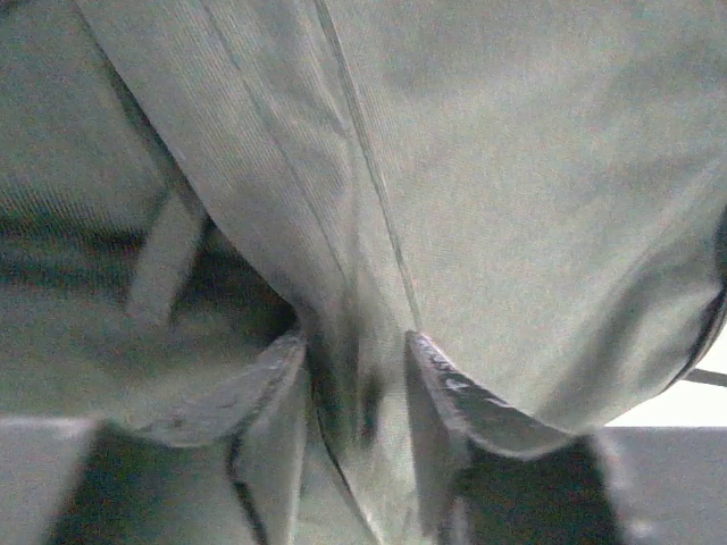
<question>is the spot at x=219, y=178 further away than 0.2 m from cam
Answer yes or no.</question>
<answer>no</answer>
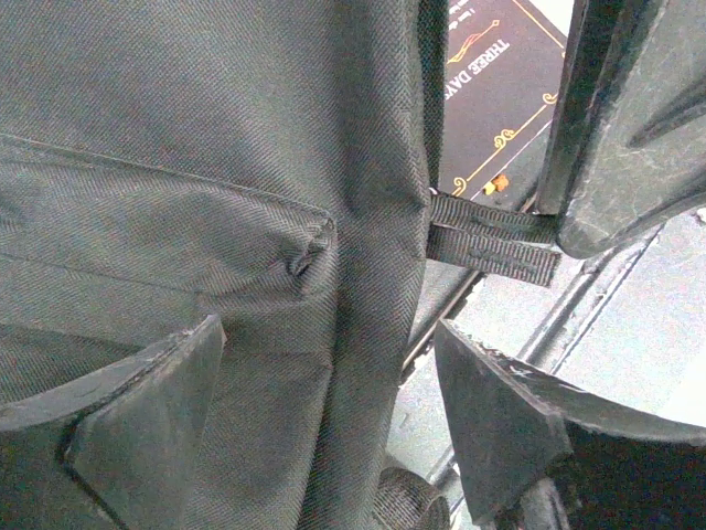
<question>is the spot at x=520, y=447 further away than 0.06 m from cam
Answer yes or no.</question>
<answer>yes</answer>
